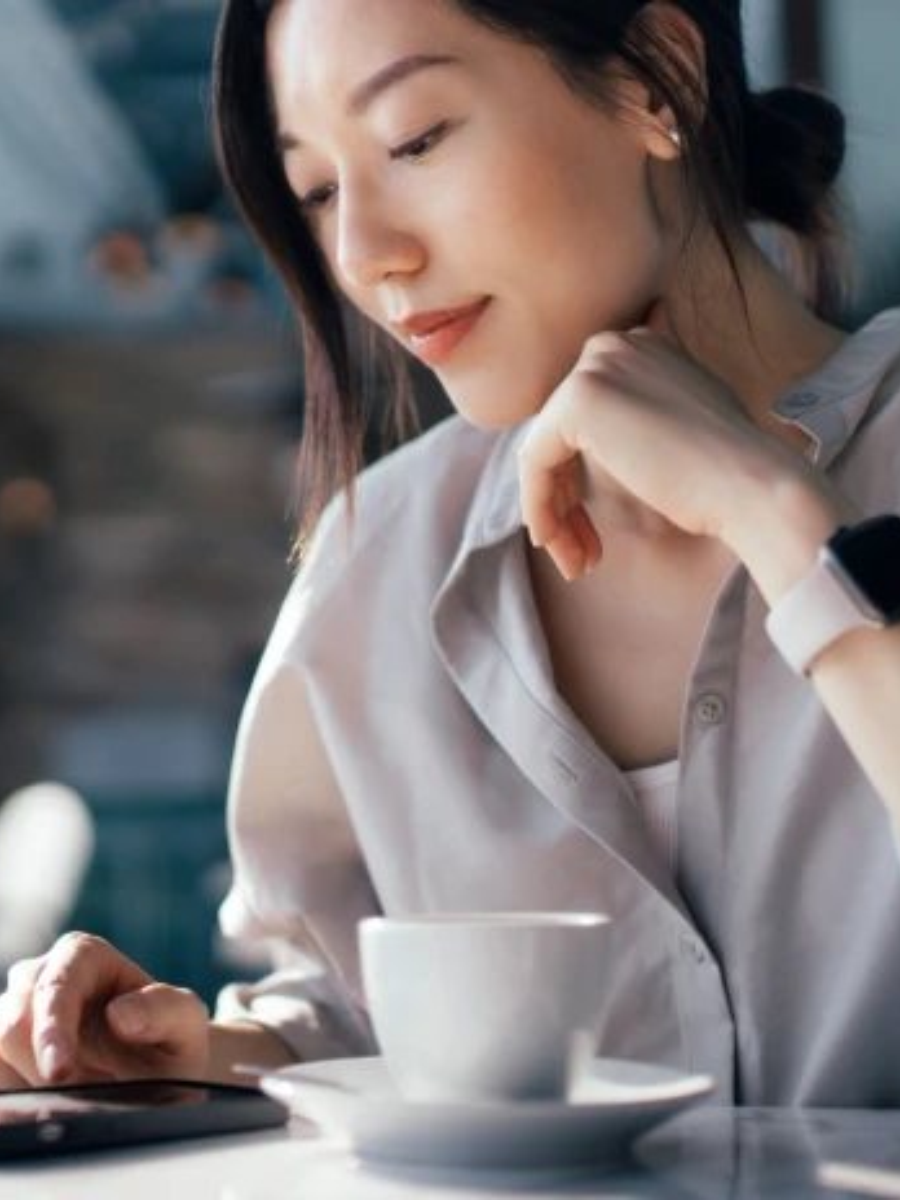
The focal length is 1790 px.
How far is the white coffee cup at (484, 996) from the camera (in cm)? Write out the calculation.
Edges: (362, 985), (610, 985)
Actual span ≈ 6.3 cm
Apparent span = 610 - 362 = 248 px
Depth = focal length · actual span / apparent span = 1790 · 6.3 / 248 = 45.5 cm
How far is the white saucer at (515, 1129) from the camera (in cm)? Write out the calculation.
Edges: (260, 1089), (713, 1095)
Actual span ≈ 11.4 cm
Apparent span = √((713 - 260)² + (1095 - 1089)²) = 453 px
Depth = focal length · actual span / apparent span = 1790 · 11.4 / 453 = 45.0 cm
